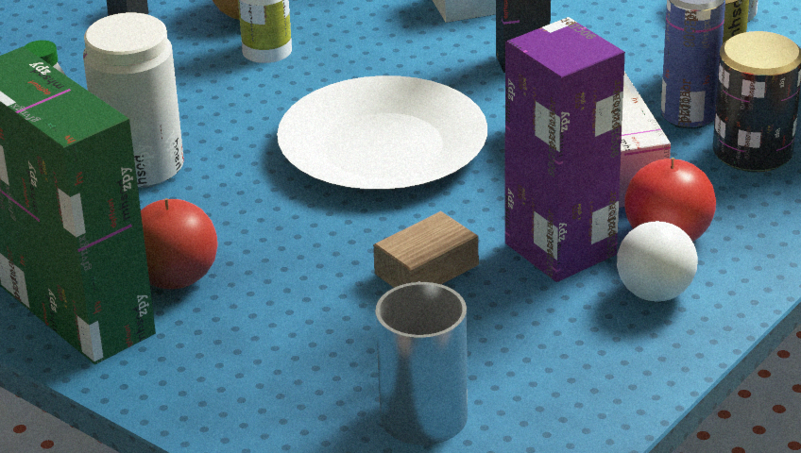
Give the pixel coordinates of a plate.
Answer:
[382, 132]

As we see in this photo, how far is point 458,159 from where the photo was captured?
1.862 m

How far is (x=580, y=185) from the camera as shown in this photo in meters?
1.690

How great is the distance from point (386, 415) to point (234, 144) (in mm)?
442

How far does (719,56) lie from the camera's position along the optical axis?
183.5 centimetres

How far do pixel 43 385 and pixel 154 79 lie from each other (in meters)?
0.314

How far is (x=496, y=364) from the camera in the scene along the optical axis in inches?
64.74

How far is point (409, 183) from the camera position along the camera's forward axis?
71.93 inches

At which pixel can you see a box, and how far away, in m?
[71,210], 1.571 m

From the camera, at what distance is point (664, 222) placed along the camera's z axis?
1.692 meters

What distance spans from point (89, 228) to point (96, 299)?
0.224 feet

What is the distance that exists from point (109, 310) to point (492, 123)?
0.471 metres

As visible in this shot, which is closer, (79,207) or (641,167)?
(79,207)

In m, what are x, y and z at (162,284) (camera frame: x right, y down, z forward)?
(-0.200, 0.049, 1.713)

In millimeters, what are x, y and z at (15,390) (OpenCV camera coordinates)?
(-315, 134, 1670)

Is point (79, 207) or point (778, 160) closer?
point (79, 207)

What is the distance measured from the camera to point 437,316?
157.4 centimetres

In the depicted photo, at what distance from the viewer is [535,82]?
5.406 feet
